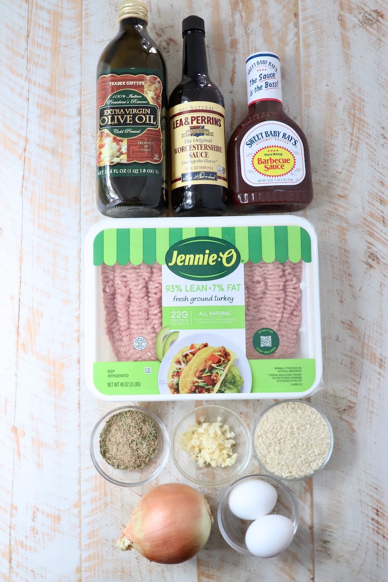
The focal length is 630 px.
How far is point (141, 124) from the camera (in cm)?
73.8
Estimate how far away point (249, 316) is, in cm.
74.8
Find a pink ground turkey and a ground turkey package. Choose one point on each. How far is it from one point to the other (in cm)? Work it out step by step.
Pink ground turkey: pixel (146, 306), depth ≈ 74.5 cm
Ground turkey package: pixel (201, 308), depth ≈ 74.4 cm
Offset across the image ≈ 6.5 cm
Depth offset = 74.5 - 74.4 = 0.1 cm
Total distance = √(offset across the image² + depth offset²) = √(6.5² + 0.1²) = 6.5 cm
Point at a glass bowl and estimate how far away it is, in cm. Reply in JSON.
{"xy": [292, 440], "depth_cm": 73.3}
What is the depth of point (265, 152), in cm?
76.2
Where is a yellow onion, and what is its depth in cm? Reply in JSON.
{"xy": [168, 524], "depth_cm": 70.2}
